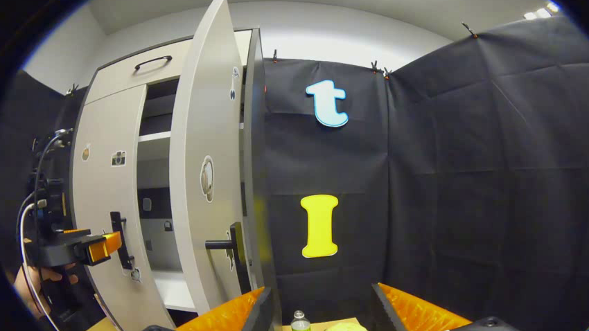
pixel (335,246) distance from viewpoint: 36 in.
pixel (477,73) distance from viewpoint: 23 in.
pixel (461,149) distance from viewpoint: 26 in.
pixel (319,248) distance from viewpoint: 36 in.
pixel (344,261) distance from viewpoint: 36 in.
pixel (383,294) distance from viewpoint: 4 in.
